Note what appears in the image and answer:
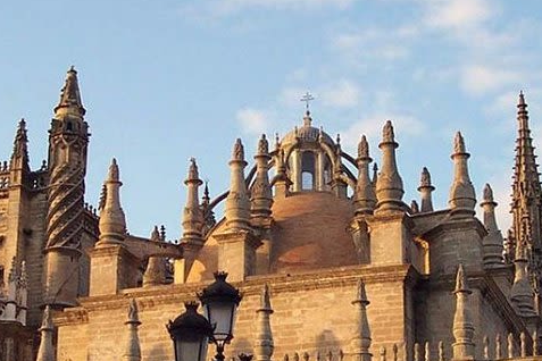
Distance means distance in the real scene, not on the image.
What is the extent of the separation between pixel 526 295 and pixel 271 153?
273 inches

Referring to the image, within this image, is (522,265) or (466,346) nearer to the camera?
(466,346)

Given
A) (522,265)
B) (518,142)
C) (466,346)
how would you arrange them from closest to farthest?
(466,346) < (522,265) < (518,142)

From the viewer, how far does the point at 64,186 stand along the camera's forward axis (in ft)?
125

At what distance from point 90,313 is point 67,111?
1116cm

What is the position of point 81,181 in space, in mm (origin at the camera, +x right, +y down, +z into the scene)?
(-5239, 16, 38656)

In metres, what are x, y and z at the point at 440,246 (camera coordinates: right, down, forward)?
(3.50, 1.37, 28.79)

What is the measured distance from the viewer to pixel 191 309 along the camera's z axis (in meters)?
14.1

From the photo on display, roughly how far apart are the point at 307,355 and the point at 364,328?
132cm

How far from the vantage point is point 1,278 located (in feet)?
122

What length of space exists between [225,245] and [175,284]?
1383 mm

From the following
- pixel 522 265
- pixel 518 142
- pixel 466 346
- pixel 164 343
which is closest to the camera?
pixel 466 346

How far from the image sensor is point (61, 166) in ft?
127

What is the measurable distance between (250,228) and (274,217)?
1.81 metres

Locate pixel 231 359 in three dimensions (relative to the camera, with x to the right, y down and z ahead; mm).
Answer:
(-780, 3512, 27395)

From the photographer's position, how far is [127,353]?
2558 centimetres

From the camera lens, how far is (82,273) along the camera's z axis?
38.0 meters

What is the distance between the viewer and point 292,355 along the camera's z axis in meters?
26.8

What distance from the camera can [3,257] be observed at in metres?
38.1

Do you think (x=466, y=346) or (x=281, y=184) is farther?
(x=281, y=184)

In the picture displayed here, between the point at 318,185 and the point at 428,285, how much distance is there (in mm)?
7530

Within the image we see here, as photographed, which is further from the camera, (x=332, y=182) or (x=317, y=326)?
(x=332, y=182)

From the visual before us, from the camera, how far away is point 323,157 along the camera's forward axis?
35.4 m
